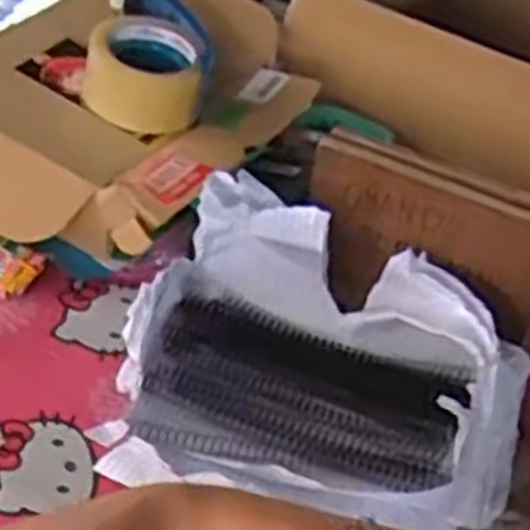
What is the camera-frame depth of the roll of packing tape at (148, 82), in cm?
85.8
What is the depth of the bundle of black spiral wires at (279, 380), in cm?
69.4
